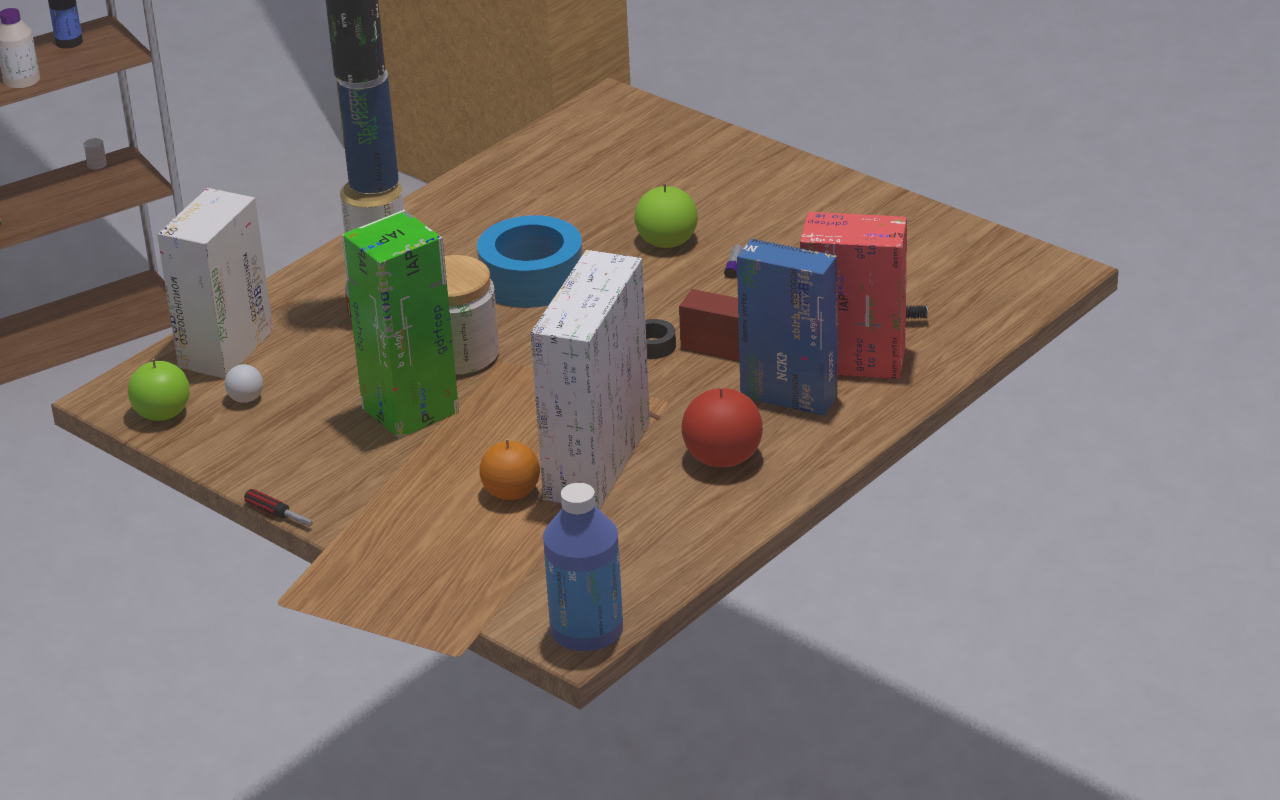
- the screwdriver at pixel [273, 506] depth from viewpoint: 2.81 m.
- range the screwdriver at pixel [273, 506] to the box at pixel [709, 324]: 0.51 m.
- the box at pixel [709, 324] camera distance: 2.99 m.
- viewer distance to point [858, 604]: 4.01 m.
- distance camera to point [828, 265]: 2.83 m.
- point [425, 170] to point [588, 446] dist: 2.32 m.
